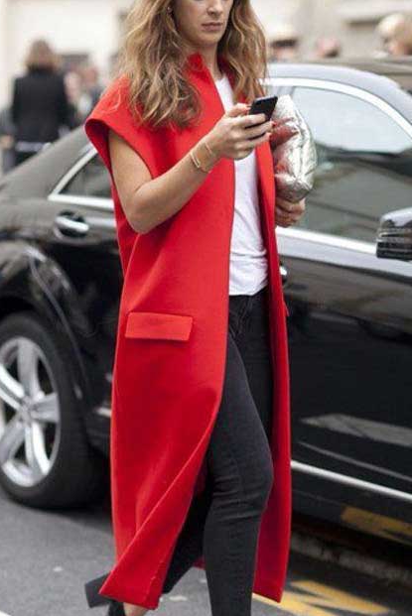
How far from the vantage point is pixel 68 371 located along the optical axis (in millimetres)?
5817

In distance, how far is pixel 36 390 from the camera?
605 cm

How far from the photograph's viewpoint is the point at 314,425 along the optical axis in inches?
192

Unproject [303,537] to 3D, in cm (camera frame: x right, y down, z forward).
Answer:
(32, 75, 566)

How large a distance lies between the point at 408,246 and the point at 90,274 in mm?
1501

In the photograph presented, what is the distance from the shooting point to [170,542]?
12.9 feet

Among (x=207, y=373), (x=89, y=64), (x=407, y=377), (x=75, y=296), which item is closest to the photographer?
(x=207, y=373)

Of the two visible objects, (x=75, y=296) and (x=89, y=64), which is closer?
(x=75, y=296)

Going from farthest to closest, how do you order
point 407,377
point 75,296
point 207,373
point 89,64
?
point 89,64 > point 75,296 > point 407,377 > point 207,373

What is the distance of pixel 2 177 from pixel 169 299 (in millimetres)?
2900

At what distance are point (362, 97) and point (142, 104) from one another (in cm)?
145

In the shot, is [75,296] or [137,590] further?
[75,296]

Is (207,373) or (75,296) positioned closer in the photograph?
(207,373)

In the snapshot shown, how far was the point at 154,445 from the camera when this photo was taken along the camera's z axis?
3.94 meters

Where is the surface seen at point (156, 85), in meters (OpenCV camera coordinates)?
(-0.11, -0.48, 3.73)

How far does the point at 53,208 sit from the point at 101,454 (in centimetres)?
87

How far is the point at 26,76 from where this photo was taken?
14260 millimetres

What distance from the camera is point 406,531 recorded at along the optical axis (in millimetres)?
4698

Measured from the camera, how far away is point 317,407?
16.0 ft

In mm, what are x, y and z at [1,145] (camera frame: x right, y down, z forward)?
(-1984, -1580, 16810)

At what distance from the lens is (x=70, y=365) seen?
579 cm

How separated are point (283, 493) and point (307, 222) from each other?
1243mm

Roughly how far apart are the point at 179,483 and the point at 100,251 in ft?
6.23
